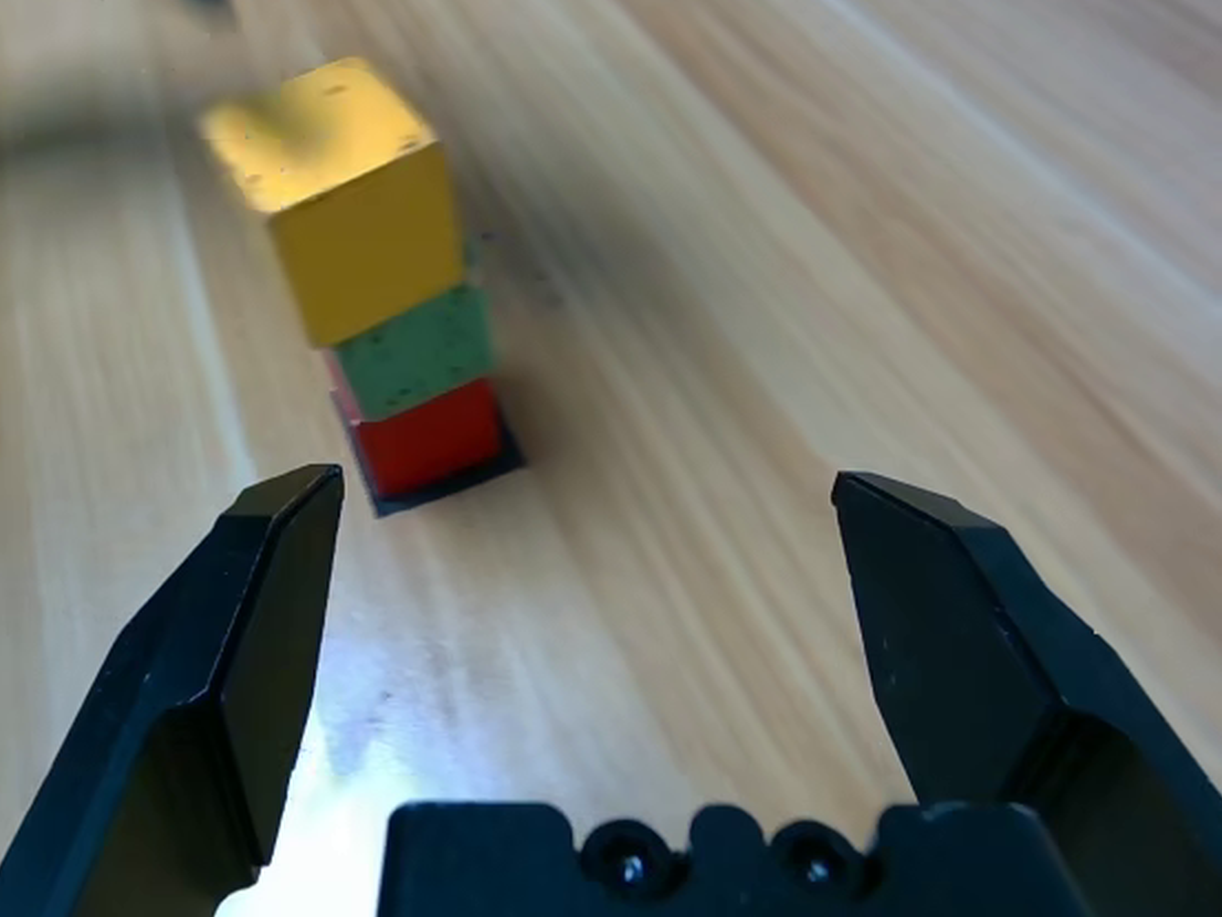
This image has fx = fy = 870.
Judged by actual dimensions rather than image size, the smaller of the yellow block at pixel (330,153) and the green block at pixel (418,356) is the green block.
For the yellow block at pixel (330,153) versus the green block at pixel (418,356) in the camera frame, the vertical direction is up.
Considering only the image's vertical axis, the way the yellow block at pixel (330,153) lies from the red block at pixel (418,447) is up.
